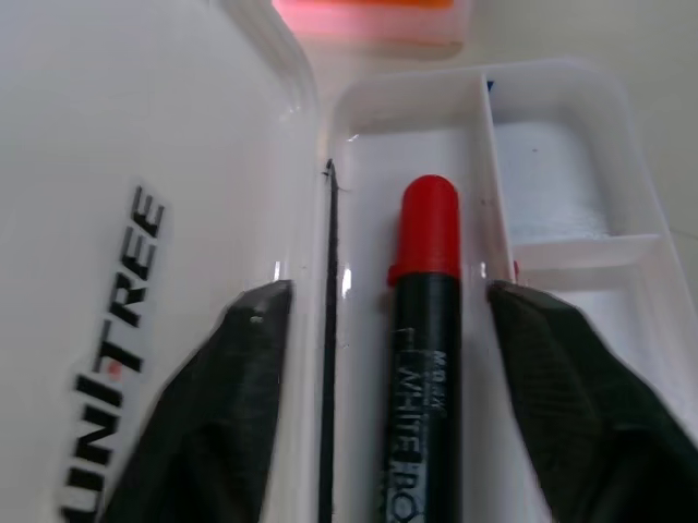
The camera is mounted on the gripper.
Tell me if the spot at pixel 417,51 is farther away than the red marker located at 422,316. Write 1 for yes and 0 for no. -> 1
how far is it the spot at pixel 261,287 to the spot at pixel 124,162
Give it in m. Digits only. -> 0.038
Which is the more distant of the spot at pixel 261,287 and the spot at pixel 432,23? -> spot at pixel 432,23
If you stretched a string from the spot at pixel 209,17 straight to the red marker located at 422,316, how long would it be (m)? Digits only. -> 0.089
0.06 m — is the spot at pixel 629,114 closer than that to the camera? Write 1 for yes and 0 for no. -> 0
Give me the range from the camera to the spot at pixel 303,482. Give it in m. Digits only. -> 0.097
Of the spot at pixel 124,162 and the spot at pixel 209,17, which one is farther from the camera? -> spot at pixel 209,17
